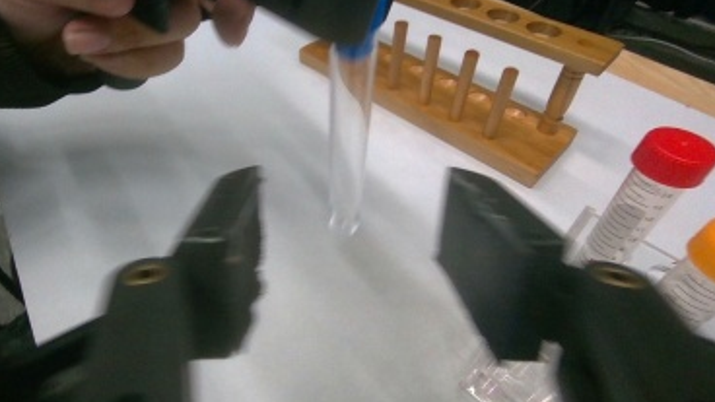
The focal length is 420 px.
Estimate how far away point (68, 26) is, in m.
0.161
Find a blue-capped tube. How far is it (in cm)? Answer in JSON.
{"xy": [352, 65], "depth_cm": 13.3}
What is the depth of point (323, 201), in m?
0.294
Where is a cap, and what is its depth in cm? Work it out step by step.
Position in the image: (675, 156)
Endpoints: (659, 181), (691, 132)
Size in pixels = √((691 − 659)² + (181 − 132)²) = 59 px
True size ≈ 2.1 cm
Distance from the camera = focal length × true size / size in pixels = 420 × 2.1 / 59 = 14.9 cm
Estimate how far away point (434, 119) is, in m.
0.330
